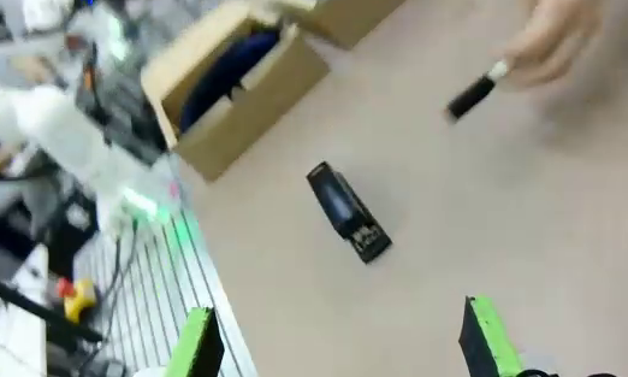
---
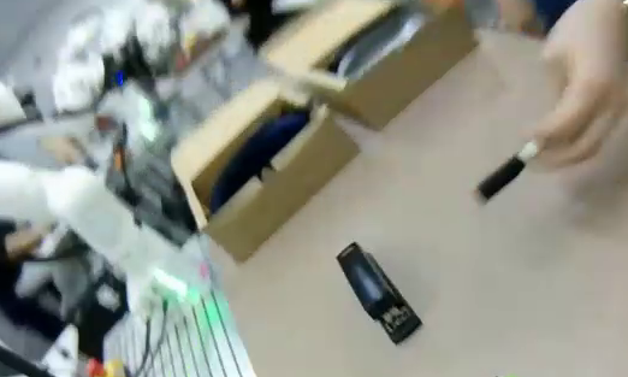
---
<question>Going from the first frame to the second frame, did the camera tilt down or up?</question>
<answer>Up.</answer>
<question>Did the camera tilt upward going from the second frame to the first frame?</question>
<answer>No.</answer>
